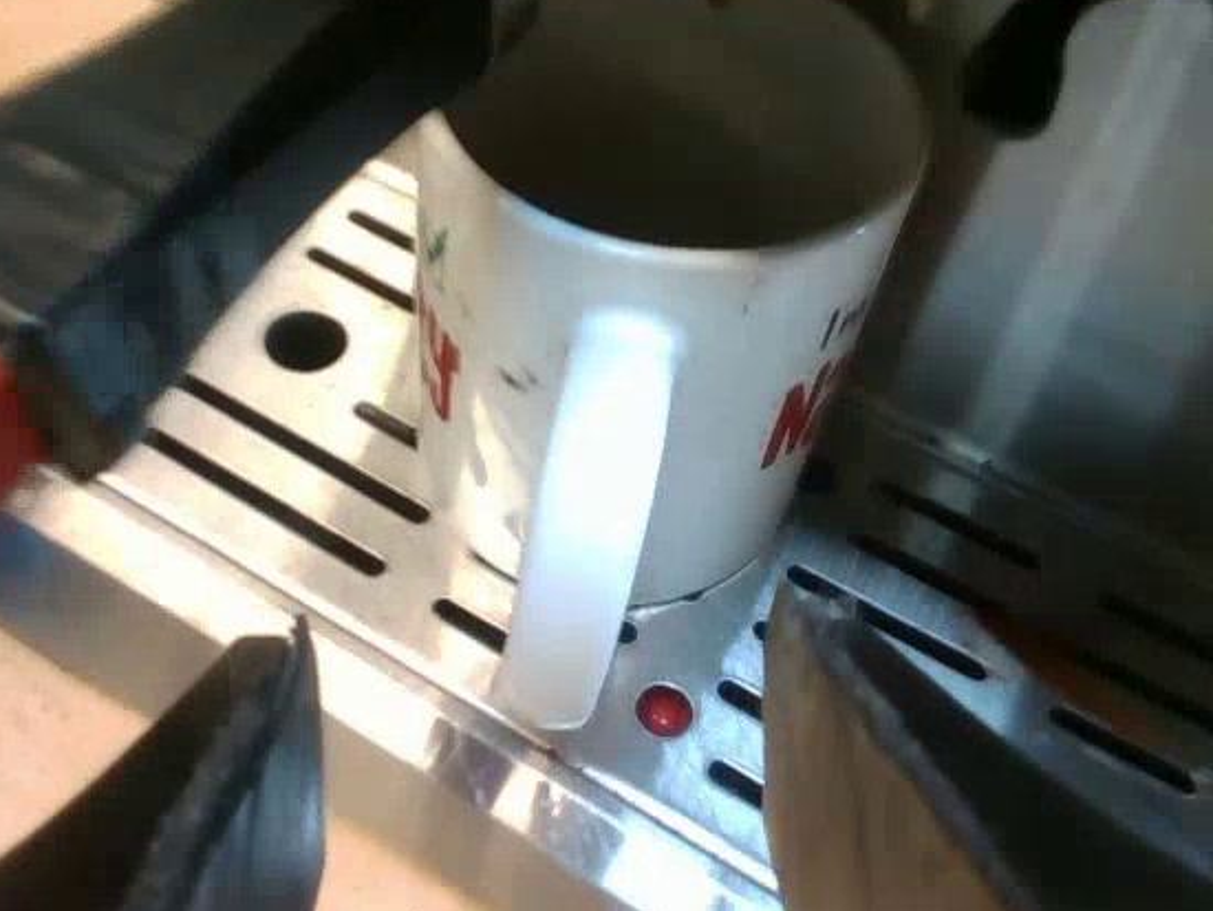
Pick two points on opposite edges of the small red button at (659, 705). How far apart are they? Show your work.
Physical span ≈ 1.0 cm
Edge pixels: (645, 691), (685, 732)
Span in pixels = √((685 − 645)² + (732 − 691)²) = 57 px
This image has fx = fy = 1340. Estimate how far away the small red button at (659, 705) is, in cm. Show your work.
Distance from the camera = focal length × physical span ÷ span in pixels = 1340 × 1.0 ÷ 57 = 23.5 cm
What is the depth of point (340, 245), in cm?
32.4
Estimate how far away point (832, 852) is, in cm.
12.1
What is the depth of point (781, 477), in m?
0.252
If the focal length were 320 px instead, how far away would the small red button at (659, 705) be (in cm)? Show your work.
Distance from the camera = focal length × physical span ÷ span in pixels = 320 × 1.0 ÷ 57 = 5.6 cm
